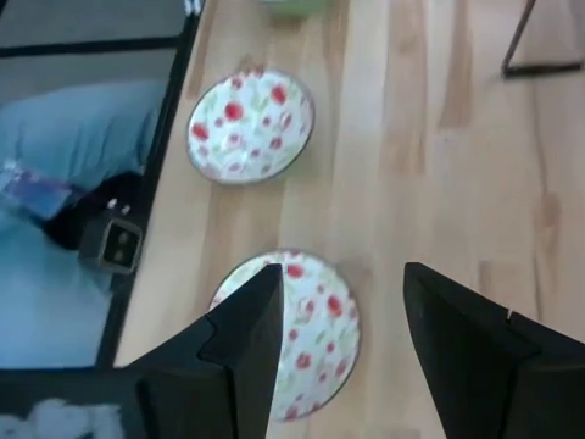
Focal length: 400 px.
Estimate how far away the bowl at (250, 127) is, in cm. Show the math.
Actual size ≈ 10.8 cm
Edges: (250, 70), (250, 182)
Size in the image = 182 - 70 = 112 px
Depth = focal length × actual size / size in the image = 400 × 10.8 / 112 = 38.6 cm
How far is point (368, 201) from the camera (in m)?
0.371
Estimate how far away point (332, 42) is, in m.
0.442
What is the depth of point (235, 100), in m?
0.394
